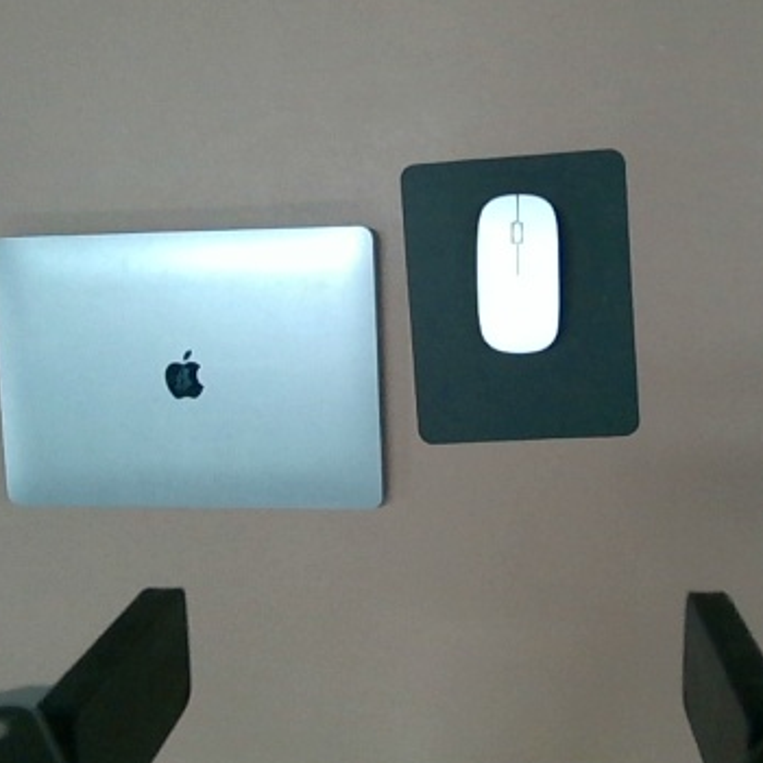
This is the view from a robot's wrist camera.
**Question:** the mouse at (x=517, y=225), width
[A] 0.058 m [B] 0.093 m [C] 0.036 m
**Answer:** A

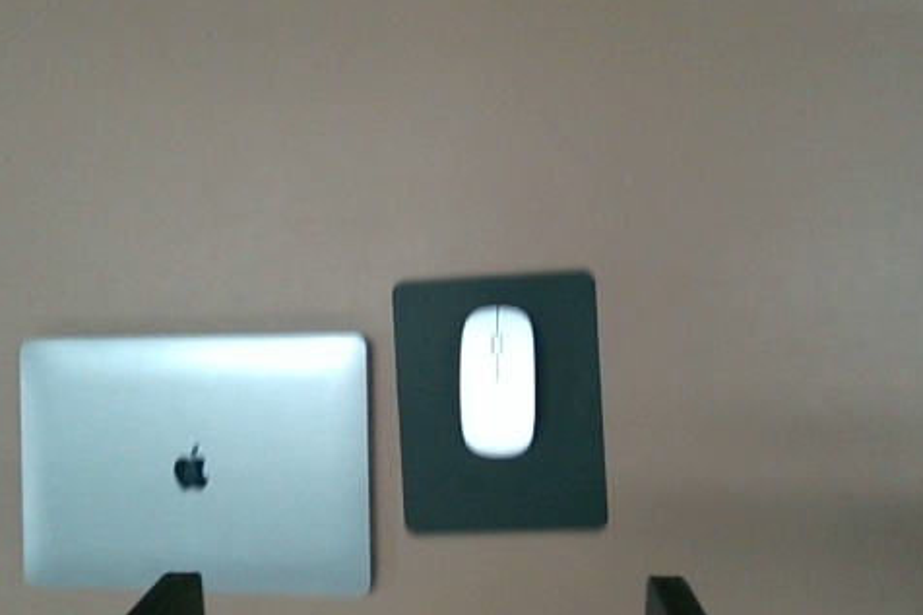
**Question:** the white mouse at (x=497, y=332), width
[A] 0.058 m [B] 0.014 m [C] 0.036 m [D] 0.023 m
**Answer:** A

